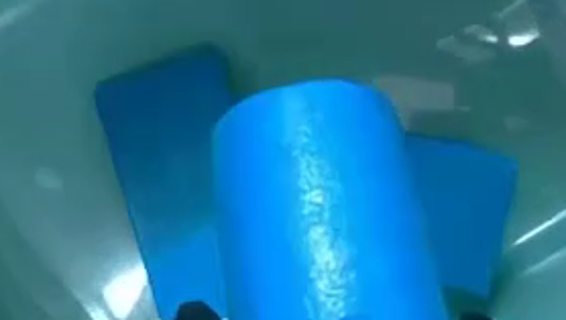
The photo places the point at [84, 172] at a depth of 0.16 meters.
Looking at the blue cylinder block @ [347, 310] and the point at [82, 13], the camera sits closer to the blue cylinder block @ [347, 310].
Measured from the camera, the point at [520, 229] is 0.16 meters away.
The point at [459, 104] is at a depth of 0.16 meters.
